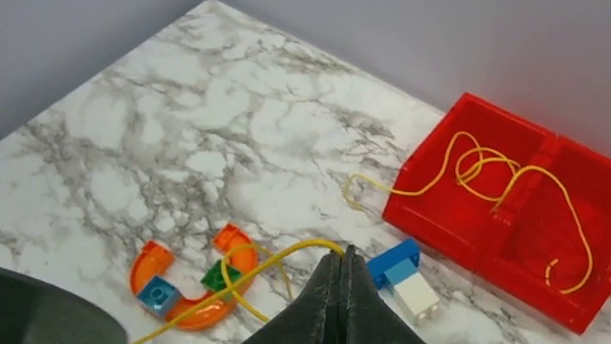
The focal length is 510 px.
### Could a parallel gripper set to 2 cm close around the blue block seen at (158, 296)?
No

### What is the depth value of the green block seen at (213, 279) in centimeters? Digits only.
53.2

